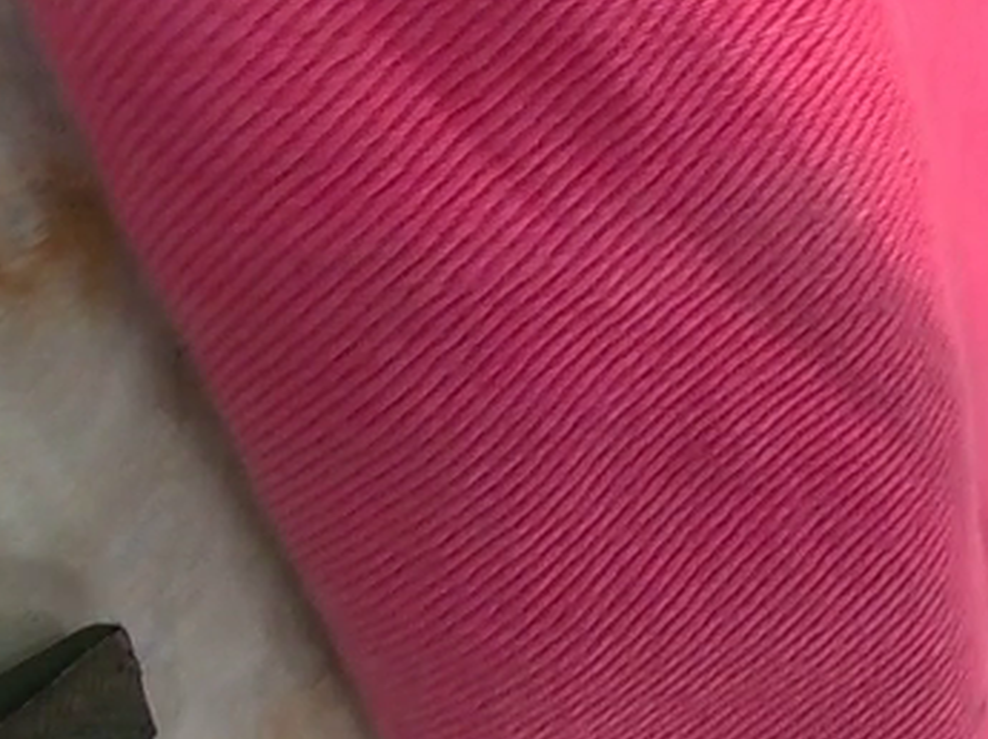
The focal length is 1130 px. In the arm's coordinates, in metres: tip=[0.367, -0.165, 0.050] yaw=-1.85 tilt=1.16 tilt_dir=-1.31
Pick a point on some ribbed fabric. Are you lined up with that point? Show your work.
Ribbed fabric: at (611, 322)
Going straight down, the gripper lands at: (468, 653)
Offset right in the picture ~ -0.003 m
Offset up in the picture ~ 0.031 m
Picture right, in the arm's axes = (cos(yaw), sin(yaw)) = (cos(-1.85), sin(-1.85)) = (-0.276, -0.961)
Picture up, in the arm's axes = (-sin(yaw), cos(yaw)) = (0.961, -0.276)
Move = offset right * picture right + offset up * picture up = -0.003 * (-0.276, -0.961) + 0.031 * (0.961, -0.276) = (0.031, -0.006) m
Target = tip + move = (0.367, -0.165) + (0.031, -0.006) = (0.398, -0.171) m
Length of the move = sqrt(0.031**2 + (-0.006)**2) = 0.032 m
Lined up (within 0.02 m)? 0.032 >= 0.02, so no
